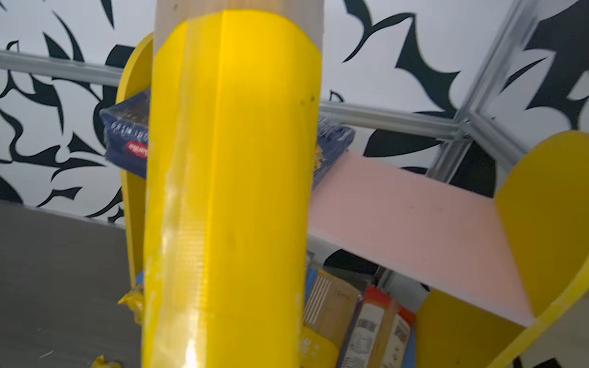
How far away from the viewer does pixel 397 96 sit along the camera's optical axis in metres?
0.680

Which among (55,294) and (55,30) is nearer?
(55,30)

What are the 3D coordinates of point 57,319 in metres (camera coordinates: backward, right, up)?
(-0.592, -0.490, -0.266)

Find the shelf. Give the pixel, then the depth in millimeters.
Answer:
[563,225], 362 millimeters

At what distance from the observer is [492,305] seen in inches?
14.21

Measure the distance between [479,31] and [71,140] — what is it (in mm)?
895

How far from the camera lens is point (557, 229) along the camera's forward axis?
368 mm

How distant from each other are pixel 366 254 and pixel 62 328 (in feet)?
2.029

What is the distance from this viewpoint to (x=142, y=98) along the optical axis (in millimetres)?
388

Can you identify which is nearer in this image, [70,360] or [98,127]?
[70,360]

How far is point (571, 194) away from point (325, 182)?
23.8 cm

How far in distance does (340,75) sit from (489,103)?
0.268 metres

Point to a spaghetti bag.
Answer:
[233, 184]

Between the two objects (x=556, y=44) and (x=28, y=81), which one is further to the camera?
(x=28, y=81)

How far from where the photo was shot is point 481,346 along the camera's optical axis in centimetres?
42.4

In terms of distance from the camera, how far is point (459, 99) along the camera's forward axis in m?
0.686

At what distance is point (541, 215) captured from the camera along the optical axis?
403 millimetres

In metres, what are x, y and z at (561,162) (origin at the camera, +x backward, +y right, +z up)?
(-0.401, 0.274, 0.024)

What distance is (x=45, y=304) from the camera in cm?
60.7
